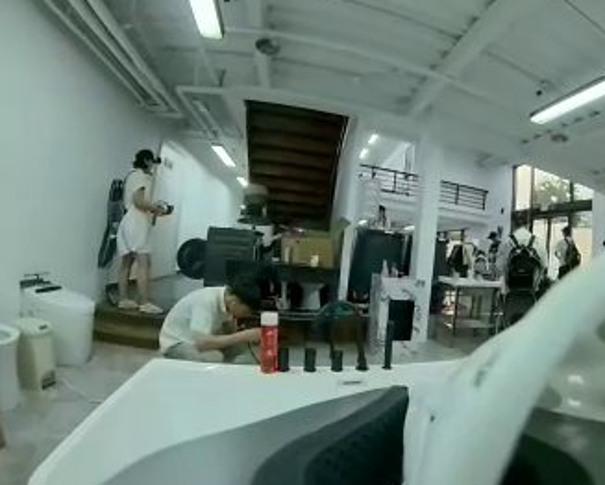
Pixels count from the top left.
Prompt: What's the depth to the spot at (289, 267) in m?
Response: 2.51 meters

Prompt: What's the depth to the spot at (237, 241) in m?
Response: 3.04 meters

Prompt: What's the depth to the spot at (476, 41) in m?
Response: 1.54 meters

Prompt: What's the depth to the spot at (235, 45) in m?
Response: 2.51 meters

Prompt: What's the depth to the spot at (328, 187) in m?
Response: 4.25 meters

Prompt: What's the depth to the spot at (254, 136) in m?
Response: 3.72 meters

